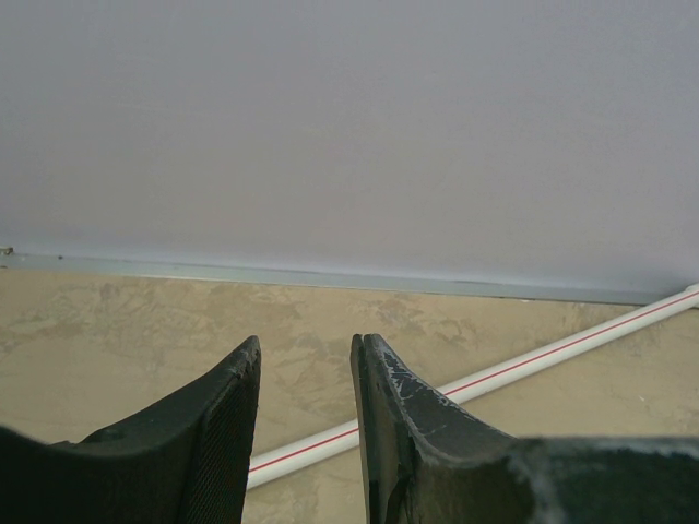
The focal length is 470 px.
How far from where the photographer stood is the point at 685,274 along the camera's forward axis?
2.307 feet

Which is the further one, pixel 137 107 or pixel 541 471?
pixel 137 107

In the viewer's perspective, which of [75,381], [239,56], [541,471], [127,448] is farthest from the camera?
[75,381]

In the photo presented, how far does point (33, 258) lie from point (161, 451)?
60.6 cm

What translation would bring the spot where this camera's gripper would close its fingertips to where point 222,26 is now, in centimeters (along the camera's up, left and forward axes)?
(21.4, 9.1, 22.5)

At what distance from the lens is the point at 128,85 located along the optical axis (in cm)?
40.8

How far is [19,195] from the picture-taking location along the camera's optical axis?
49.7 cm

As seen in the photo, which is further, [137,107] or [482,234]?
[482,234]

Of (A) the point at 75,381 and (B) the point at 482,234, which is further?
(B) the point at 482,234

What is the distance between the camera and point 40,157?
0.46 m

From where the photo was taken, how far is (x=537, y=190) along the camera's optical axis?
0.54 m

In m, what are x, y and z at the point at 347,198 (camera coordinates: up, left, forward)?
(0.072, 0.002, 0.531)

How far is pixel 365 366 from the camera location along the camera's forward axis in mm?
130

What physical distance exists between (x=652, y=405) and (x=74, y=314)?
2.307 feet

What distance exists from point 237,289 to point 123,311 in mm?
130

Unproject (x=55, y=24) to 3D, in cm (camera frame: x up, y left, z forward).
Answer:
(18.6, 23.1, 36.2)

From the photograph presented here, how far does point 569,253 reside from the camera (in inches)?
25.22

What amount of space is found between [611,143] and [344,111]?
0.939 ft

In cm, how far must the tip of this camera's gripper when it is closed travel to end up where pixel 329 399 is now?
38.5

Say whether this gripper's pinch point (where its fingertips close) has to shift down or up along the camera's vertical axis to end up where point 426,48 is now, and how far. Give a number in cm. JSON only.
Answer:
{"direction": "up", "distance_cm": 20.8}

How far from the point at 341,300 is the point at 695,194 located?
1.476ft

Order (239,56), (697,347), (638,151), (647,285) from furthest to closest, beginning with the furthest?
(647,285) → (697,347) → (638,151) → (239,56)

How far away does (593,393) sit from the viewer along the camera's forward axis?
58.3cm

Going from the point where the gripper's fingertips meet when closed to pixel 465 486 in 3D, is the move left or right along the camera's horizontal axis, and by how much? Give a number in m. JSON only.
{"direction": "right", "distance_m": 0.022}

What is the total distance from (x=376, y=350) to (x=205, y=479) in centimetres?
6.2

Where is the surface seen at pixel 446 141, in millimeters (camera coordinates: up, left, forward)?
(122, -98, 479)

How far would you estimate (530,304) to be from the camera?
652 mm
